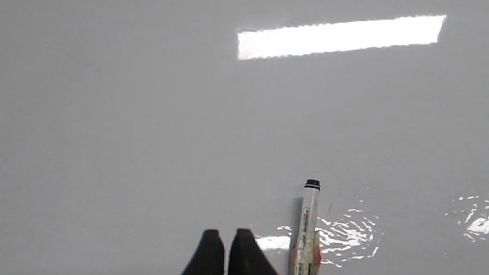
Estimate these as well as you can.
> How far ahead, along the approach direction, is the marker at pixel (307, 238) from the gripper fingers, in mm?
Roughly 232 mm.
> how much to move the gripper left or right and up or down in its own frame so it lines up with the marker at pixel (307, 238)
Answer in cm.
It's 8.0 cm to the right and 14.8 cm down in the gripper's frame.
